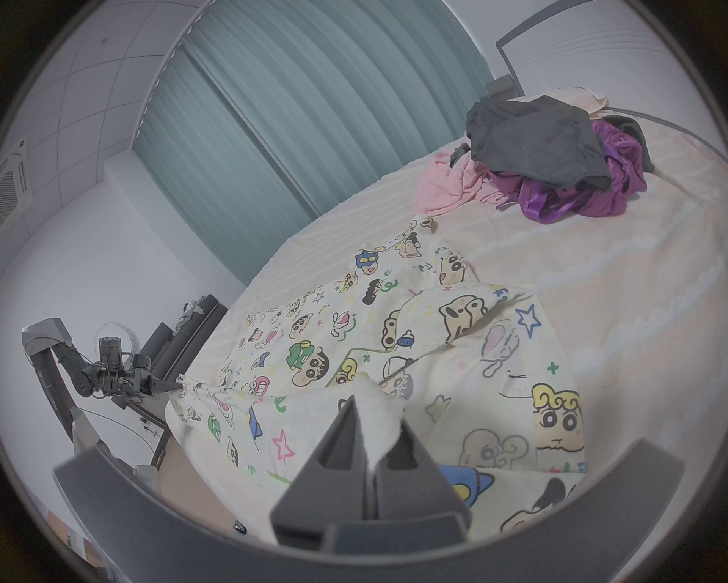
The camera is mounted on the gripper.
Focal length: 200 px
pixel column 333, row 176 vs pixel column 331, row 241 depth delta = 75.8 cm
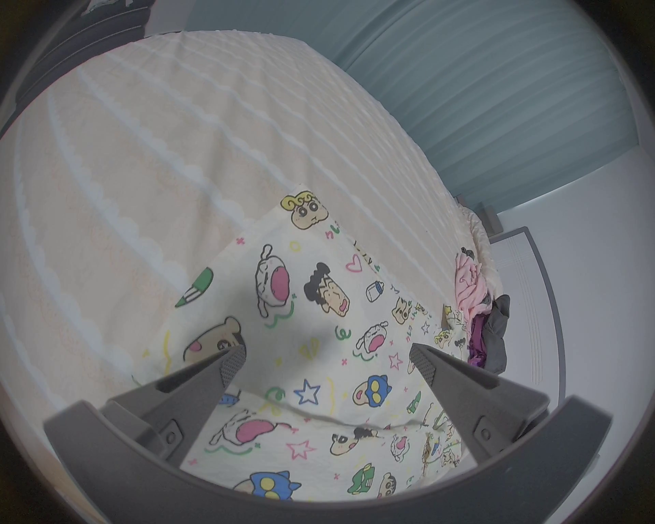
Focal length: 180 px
pixel column 283, row 114 vs pixel column 236, row 272 depth delta = 10.0 cm
